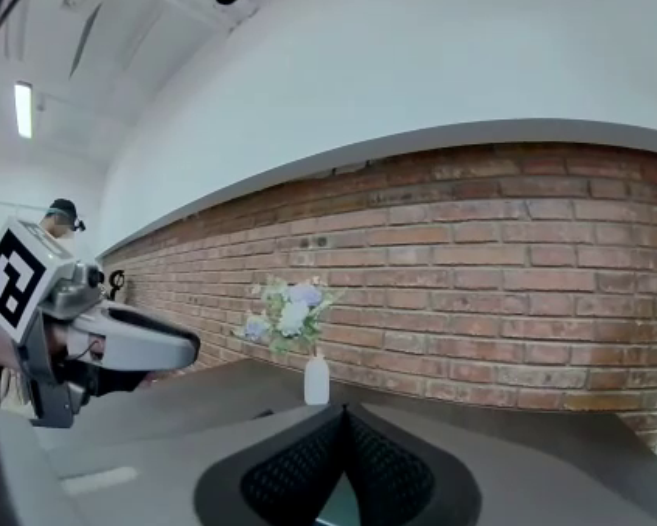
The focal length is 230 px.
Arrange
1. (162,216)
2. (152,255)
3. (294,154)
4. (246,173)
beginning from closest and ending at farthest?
(294,154)
(246,173)
(162,216)
(152,255)

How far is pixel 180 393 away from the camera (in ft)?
1.685

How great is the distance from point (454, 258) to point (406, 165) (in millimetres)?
299

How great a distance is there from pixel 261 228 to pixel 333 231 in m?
0.333

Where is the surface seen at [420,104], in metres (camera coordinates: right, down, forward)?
(0.209, -0.382, 0.485)

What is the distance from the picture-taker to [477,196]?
52.0cm

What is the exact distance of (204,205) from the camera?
3.439 ft

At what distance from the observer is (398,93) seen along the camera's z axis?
51.6 centimetres

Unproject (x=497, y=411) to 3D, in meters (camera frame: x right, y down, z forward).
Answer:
(0.393, 0.342, 0.400)

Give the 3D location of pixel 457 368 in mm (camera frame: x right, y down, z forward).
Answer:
(318, 258, 492)

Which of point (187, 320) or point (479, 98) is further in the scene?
point (187, 320)

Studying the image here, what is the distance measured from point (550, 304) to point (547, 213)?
21.8cm

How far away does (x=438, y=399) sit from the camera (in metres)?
0.502

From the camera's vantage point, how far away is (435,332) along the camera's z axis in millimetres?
538

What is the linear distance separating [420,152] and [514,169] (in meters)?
0.258

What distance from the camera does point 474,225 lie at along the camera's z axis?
518 millimetres

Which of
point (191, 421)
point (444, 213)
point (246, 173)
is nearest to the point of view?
point (191, 421)

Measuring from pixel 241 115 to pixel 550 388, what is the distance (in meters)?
1.323

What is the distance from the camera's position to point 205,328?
42.44 inches

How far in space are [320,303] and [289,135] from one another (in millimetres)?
543

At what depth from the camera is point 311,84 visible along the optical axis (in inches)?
26.43

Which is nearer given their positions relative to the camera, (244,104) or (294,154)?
(294,154)
